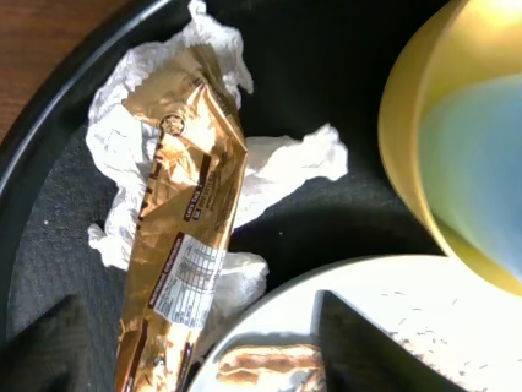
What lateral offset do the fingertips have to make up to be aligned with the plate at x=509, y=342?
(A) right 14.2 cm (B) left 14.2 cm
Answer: A
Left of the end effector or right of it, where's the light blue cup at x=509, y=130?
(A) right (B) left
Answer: A
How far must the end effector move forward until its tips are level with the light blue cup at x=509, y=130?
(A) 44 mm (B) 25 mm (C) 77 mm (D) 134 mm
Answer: B
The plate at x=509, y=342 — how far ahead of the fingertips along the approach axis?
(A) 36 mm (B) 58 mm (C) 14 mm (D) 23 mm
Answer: B
